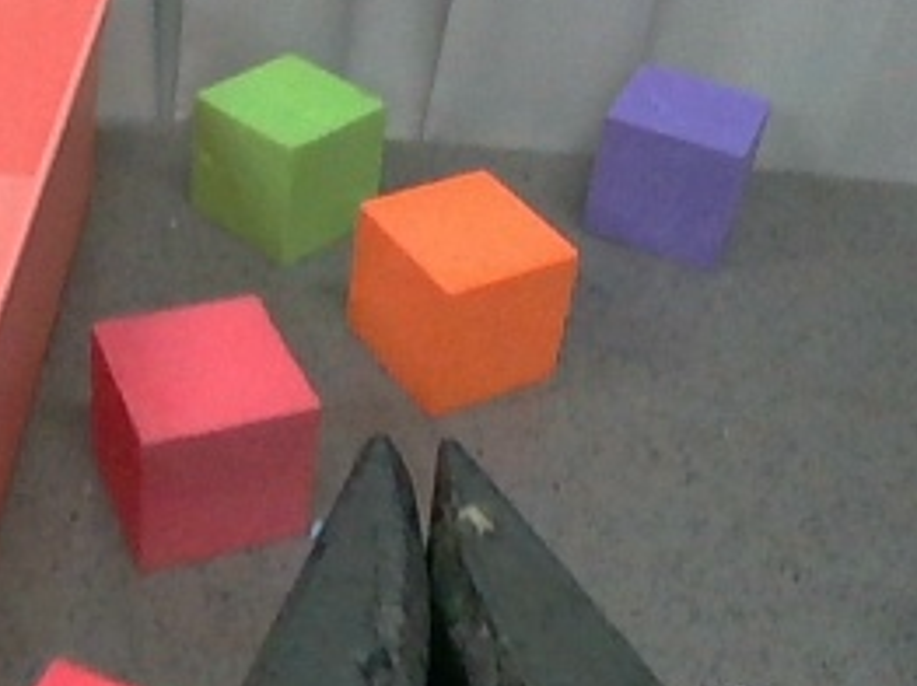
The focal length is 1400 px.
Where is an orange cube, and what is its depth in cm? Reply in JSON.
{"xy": [463, 278], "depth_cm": 50.2}
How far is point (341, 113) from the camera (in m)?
0.600
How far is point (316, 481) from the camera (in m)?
0.495
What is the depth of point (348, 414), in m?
0.530
